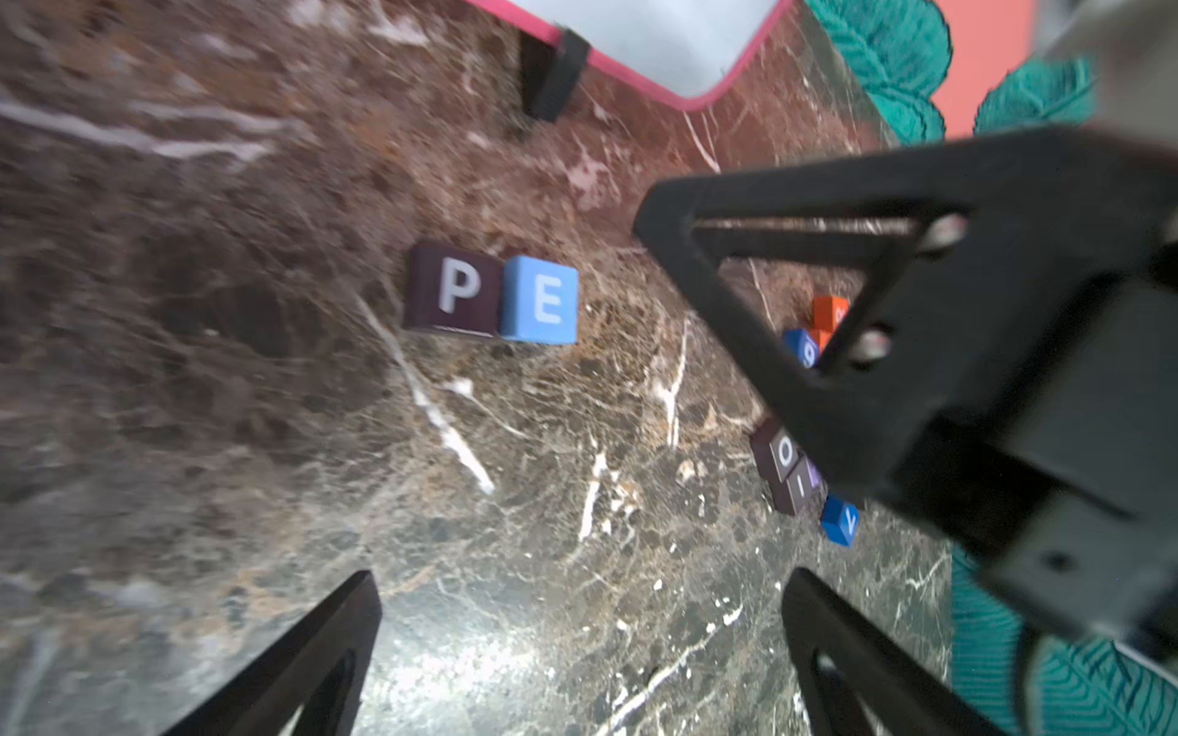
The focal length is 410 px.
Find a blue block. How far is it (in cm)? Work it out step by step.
Pixel: (537, 282)
Edge pixels: (538, 342), (542, 261)
Size in the image = √((542 − 538)² + (342 − 261)²) = 81 px
Physical size ≈ 3.1 cm
Depth = focal length × physical size / size in the image = 410 × 3.1 / 81 = 15.7 cm
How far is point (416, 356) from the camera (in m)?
0.15
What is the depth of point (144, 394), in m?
0.11
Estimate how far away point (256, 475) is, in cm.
12.2
